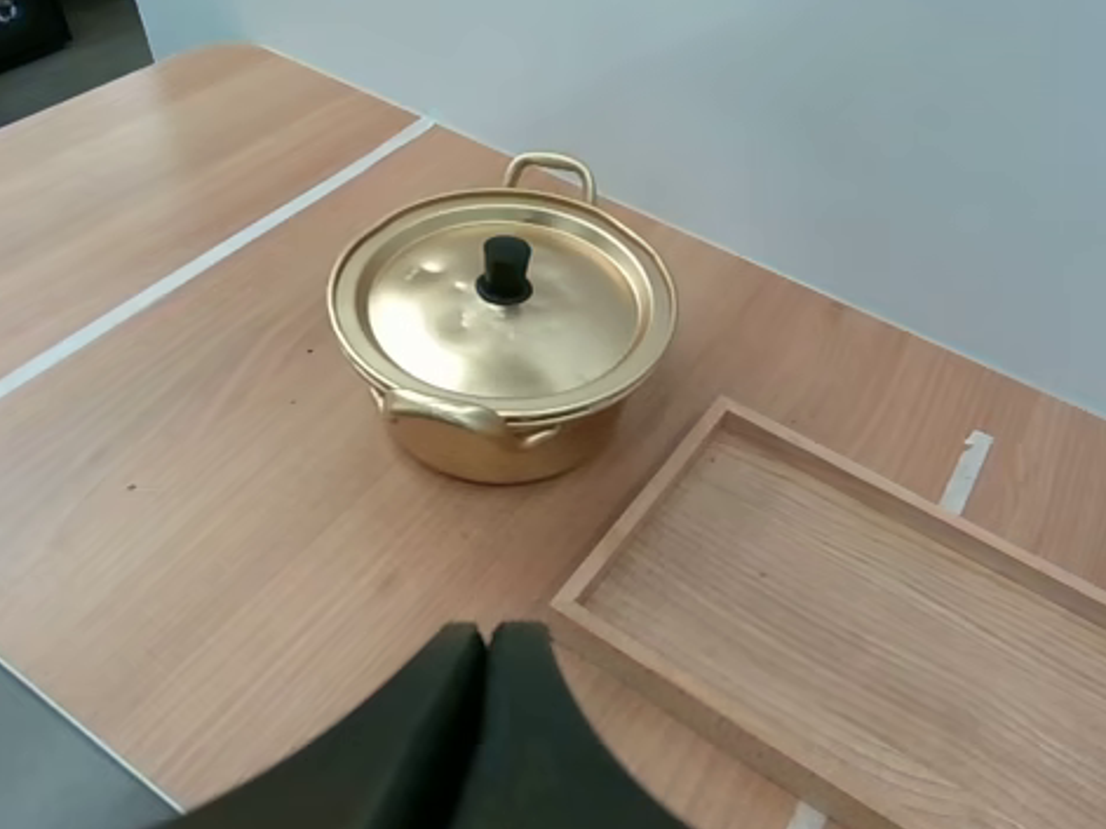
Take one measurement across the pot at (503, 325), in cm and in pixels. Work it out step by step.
Real size ≈ 16.5 cm
Edges: (442, 196), (588, 459)
Size in the image = √((588 − 442)² + (459 − 196)²) = 301 px
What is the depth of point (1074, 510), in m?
0.481
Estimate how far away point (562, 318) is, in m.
0.436
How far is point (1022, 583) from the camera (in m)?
0.432
